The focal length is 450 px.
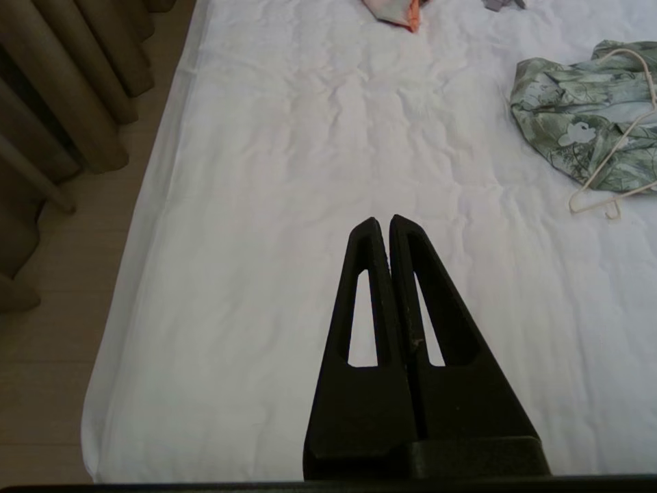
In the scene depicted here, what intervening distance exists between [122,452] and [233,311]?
0.183 meters

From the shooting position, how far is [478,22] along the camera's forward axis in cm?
83.5

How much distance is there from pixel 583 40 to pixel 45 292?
137.7cm

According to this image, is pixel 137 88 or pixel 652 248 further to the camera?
pixel 137 88

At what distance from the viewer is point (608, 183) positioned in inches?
24.55

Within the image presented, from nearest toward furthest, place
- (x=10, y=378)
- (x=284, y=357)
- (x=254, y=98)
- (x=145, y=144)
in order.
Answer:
(x=284, y=357), (x=254, y=98), (x=10, y=378), (x=145, y=144)

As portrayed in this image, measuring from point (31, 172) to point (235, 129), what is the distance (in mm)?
752

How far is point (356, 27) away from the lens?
85.0 centimetres

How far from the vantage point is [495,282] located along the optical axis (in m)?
0.577

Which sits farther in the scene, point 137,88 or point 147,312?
point 137,88

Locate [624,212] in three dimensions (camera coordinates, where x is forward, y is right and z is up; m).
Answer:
(0.609, 0.419, 0.048)

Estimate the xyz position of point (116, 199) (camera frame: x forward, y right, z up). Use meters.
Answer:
(1.397, -0.660, 0.145)

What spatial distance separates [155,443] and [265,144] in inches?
18.22

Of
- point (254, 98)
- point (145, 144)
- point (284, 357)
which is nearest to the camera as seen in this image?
point (284, 357)

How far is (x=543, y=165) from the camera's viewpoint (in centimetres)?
66.0

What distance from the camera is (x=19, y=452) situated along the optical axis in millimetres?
955

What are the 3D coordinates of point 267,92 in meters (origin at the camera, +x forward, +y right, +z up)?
(0.784, -0.107, 0.269)

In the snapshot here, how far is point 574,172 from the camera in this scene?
63.1 centimetres

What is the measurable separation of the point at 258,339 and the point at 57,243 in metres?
1.056

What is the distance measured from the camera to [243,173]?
2.283 ft

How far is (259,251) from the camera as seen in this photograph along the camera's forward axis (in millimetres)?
608

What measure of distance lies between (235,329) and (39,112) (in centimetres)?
111.3

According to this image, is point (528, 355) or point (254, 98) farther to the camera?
point (254, 98)
